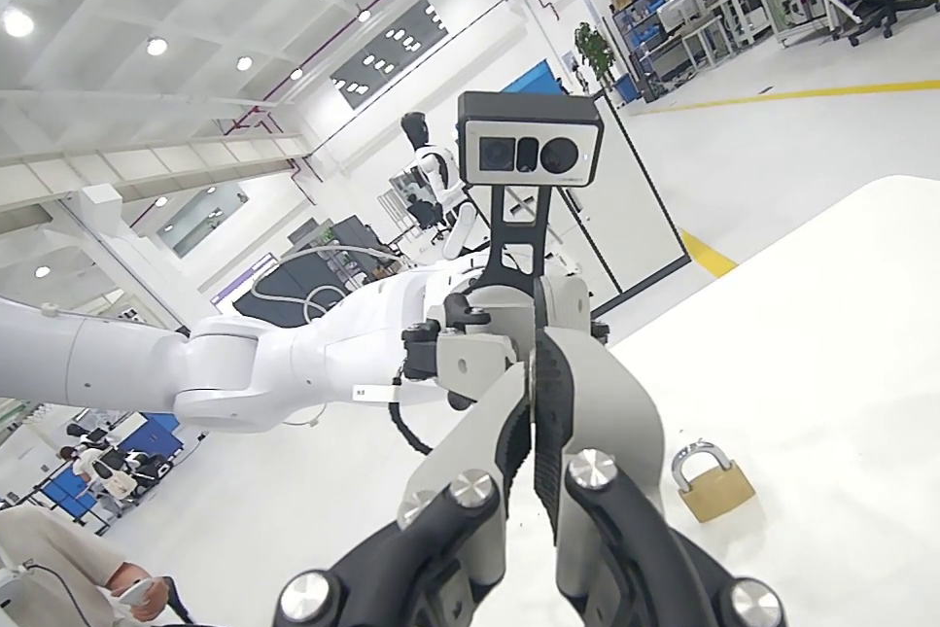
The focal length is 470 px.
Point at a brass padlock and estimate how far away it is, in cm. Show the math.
Position in the image: (713, 491)
Opposite edges: (680, 496), (734, 462)
Size in the image = sqrt((734 - 680)^2 + (496 - 462)^2) = 64 px
Actual size ≈ 4.3 cm
Depth = focal length * actual size / size in the image = 470 * 4.3 / 64 = 31.6 cm
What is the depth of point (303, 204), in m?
6.15
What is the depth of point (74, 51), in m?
3.41
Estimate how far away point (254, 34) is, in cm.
481.7
